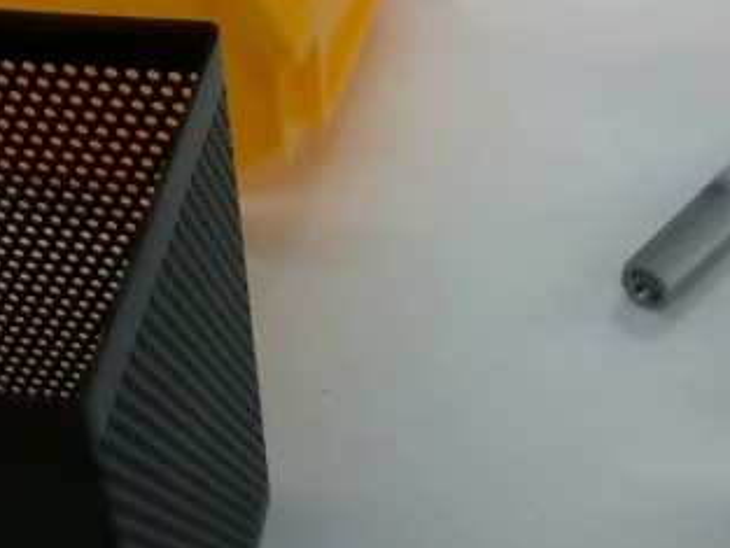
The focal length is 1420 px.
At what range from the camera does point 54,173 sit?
0.22 m

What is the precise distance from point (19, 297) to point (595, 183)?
150 mm

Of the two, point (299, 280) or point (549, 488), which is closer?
point (549, 488)

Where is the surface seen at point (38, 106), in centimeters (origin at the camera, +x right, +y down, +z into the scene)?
(-4.9, -2.5, 21.1)

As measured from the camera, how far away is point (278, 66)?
0.919ft

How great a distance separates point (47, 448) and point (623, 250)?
192 mm

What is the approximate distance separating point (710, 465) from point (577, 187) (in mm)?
82

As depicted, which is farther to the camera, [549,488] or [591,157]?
[591,157]

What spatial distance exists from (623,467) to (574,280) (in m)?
0.05

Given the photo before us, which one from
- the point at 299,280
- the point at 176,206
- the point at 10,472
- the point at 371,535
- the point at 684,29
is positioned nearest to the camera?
the point at 10,472

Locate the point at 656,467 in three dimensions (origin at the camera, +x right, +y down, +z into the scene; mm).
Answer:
(55, 37, 278)

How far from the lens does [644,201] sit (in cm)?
33.2

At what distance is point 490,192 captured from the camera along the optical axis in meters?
0.34

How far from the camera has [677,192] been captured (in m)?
0.33

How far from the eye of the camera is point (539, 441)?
28.2cm

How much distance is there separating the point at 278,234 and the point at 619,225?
0.08 meters

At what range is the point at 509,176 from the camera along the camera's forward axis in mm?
339

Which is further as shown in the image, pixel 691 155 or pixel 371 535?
pixel 691 155

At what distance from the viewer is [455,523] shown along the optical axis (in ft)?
0.88

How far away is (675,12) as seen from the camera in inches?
15.13

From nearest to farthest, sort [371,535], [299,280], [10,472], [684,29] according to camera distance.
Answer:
[10,472] < [371,535] < [299,280] < [684,29]

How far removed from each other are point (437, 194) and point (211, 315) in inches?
5.47

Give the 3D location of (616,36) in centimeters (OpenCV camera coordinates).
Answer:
(6.5, -6.2, 37.7)
